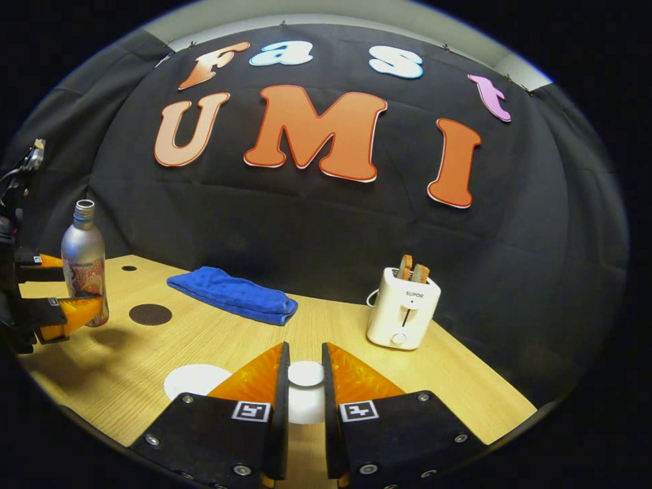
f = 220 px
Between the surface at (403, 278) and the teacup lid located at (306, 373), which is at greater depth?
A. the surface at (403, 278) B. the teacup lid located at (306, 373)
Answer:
A. the surface at (403, 278)
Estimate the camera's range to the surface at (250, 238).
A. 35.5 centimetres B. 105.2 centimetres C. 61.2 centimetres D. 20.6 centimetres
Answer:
C. 61.2 centimetres
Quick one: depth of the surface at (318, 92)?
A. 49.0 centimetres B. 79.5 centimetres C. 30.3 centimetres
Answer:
A. 49.0 centimetres
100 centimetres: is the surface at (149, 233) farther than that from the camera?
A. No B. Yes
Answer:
A. No
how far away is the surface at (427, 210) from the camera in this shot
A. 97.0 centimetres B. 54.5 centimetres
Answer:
B. 54.5 centimetres
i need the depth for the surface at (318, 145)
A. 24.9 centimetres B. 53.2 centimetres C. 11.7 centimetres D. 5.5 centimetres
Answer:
B. 53.2 centimetres
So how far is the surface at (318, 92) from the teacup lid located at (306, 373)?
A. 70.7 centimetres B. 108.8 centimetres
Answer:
A. 70.7 centimetres
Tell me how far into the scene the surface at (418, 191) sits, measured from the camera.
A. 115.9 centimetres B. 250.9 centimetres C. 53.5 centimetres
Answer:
C. 53.5 centimetres
